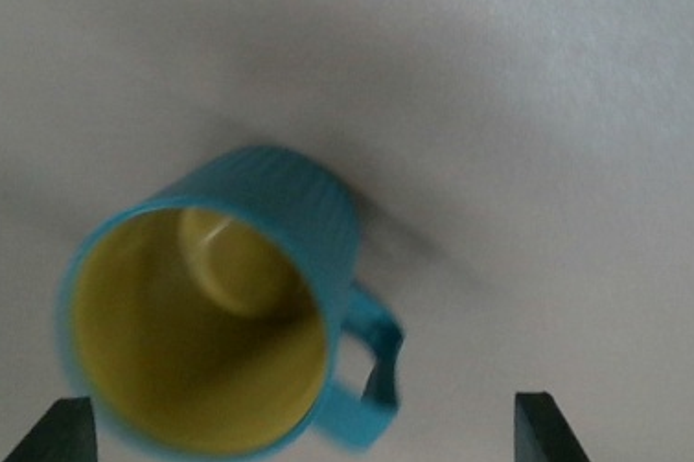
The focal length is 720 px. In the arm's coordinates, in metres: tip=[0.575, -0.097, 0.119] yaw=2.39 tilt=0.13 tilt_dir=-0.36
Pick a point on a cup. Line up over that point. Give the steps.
Cup: pixel (210, 302)
Spot straight below the gripper: (338, 312)
Gap right in the picture ~ -0.061 m
Gap up in the picture ~ -0.024 m
Picture right, in the arm's axes = (cos(yaw), sin(yaw)) = (cos(2.39), sin(2.39)) = (-0.731, 0.683)
Picture up, in the arm's axes = (-sin(yaw), cos(yaw)) = (-0.683, -0.731)
Move = gap right * picture right + gap up * picture up = -0.061 * (-0.731, 0.683) + (-0.024) * (-0.683, -0.731) = (0.061, -0.024) m
New position = tip + move = (0.575, -0.097) + (0.061, -0.024) = (0.636, -0.121) m
Distance to move = sqrt(0.061**2 + (-0.024)**2) = 0.066 m
Lined up to begin with (within 0.02 m)? 0.066 >= 0.02, so no
